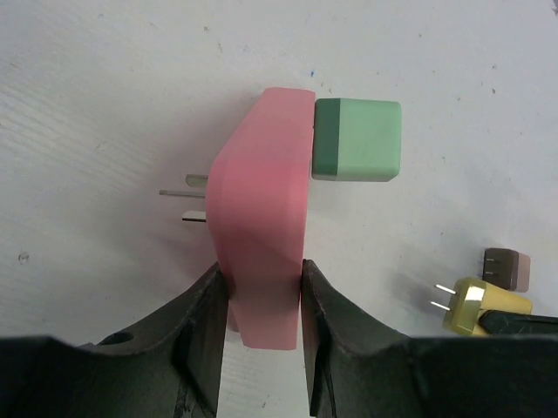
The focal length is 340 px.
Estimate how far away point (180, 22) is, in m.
0.191
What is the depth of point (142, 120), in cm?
17.9
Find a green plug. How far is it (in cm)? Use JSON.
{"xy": [357, 138], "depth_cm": 17.5}
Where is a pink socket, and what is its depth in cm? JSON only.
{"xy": [261, 218], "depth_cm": 10.1}
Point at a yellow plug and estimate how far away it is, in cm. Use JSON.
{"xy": [474, 304], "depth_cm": 23.1}
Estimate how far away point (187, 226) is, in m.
0.190
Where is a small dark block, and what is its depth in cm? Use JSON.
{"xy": [505, 268], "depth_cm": 33.0}
